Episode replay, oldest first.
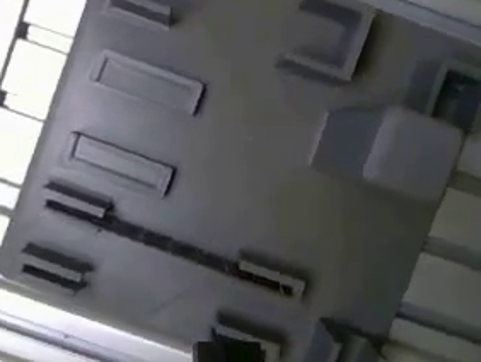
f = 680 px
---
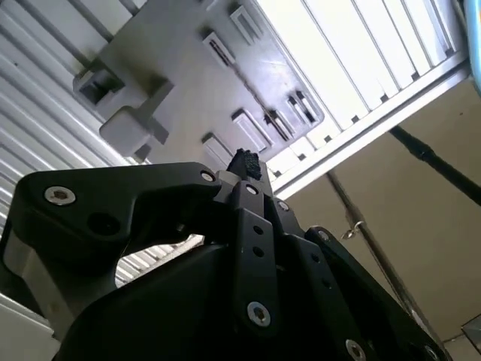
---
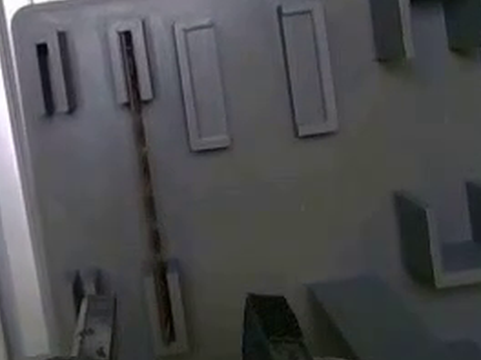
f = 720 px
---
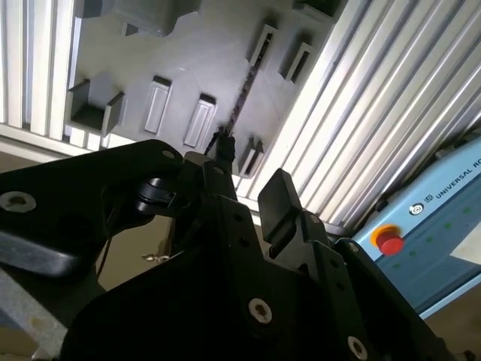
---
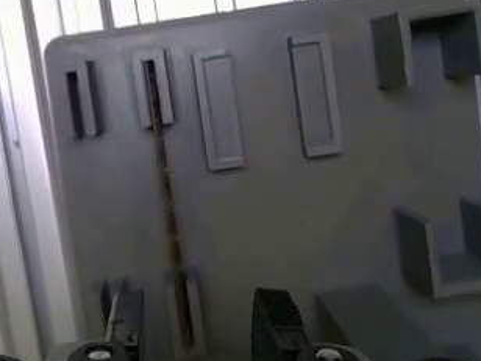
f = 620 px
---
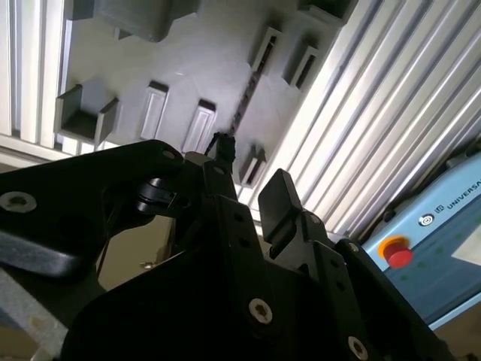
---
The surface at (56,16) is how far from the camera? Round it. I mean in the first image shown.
It's 36 centimeters away.
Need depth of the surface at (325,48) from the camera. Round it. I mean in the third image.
About 32 centimeters from the camera.
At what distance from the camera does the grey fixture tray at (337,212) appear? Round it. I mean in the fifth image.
Around 32 centimeters.
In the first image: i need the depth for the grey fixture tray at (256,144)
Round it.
About 37 centimeters.
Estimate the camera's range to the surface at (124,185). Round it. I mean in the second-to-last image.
30 centimeters.
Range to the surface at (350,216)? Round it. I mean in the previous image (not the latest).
The depth is 32 centimeters.
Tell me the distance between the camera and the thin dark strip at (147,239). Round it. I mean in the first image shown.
I'd say 36 centimeters.
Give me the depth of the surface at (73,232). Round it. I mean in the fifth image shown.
Roughly 30 centimeters from the viewpoint.
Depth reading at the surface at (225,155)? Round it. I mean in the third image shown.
Roughly 33 centimeters from the viewpoint.
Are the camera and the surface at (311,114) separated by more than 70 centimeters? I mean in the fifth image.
No
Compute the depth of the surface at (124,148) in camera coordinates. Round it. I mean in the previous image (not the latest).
Maybe 30 centimeters.
